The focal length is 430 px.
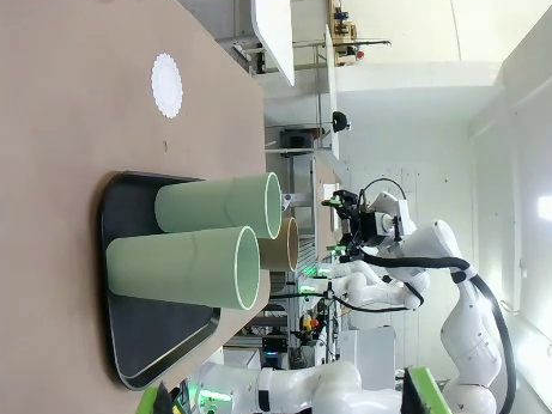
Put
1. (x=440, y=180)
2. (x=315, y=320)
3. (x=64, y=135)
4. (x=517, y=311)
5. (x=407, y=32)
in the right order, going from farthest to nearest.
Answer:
(x=440, y=180) → (x=407, y=32) → (x=517, y=311) → (x=315, y=320) → (x=64, y=135)

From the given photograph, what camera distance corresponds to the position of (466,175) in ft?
15.981

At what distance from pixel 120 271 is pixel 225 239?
0.126 metres

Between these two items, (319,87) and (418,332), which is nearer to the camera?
(319,87)

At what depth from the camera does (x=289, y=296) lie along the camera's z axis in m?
2.388

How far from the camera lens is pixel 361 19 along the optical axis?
13.889ft

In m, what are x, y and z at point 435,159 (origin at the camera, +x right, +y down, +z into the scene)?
(1.892, -0.577, 4.928)

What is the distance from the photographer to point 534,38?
3223 mm

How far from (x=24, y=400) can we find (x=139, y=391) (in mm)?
204

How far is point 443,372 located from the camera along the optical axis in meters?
5.197

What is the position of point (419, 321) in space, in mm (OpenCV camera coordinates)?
(1794, 1424, 5099)

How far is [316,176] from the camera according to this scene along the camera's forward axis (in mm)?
2517

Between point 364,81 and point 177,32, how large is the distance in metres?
3.646

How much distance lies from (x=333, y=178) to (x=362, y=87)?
4.833 feet

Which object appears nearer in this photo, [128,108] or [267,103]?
[128,108]

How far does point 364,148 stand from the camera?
5081mm

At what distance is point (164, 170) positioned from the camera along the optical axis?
60.9 centimetres

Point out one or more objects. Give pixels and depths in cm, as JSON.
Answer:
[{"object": "coaster", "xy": [167, 85], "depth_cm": 61.3}]
